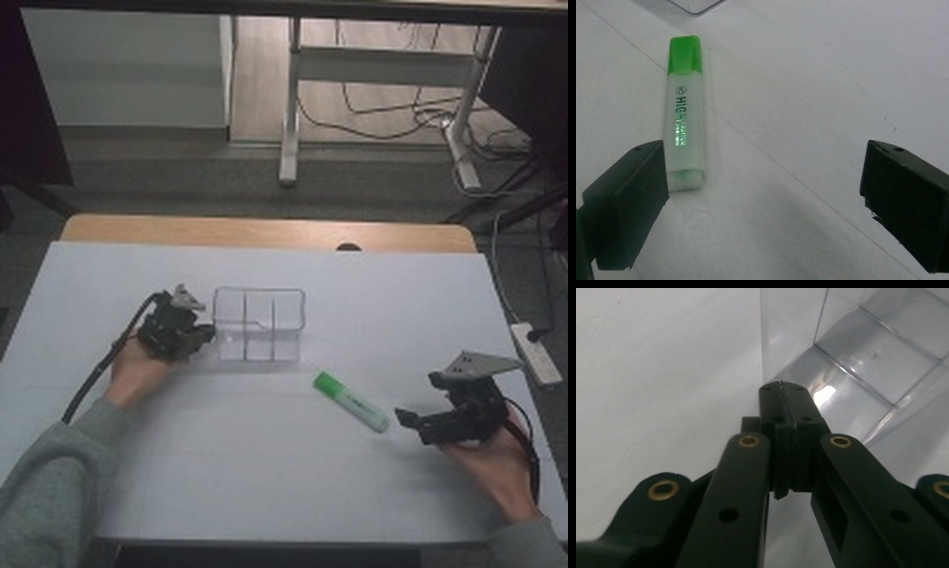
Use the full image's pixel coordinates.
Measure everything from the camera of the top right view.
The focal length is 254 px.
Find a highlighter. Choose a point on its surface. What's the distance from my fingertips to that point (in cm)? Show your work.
Where the fingertips would meet: at (761, 154), depth: about 11.2 cm
Highlighter: at (682, 123), depth: about 15.2 cm
Forward = object depth - fingertip depth = 15.2 - 11.2 = 4.0 cm
Right of the fingertips: about -4.4 cm
Down from the fingertips: about -1.6 cm
Distance = sqrt(forward^2 + right^2 + down^2) = sqrt(4.0^2 + (-4.4)^2 + (-1.6)^2) = 6.2 cm
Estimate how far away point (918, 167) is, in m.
0.074
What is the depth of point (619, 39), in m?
0.218
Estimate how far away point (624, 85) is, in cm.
19.0
